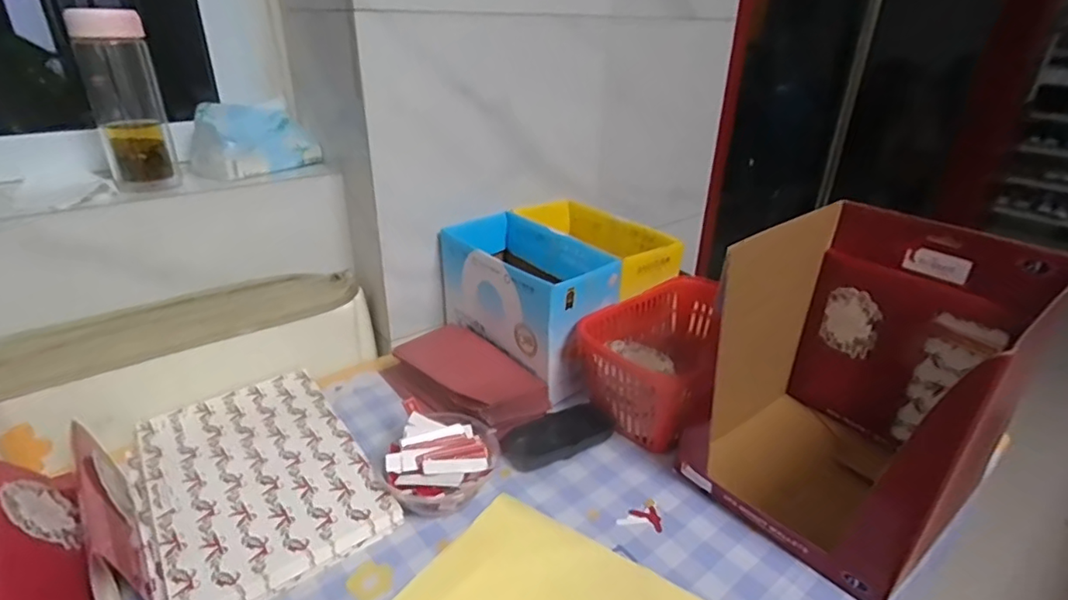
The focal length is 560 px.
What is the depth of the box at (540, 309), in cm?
71.8
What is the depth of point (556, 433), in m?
0.590
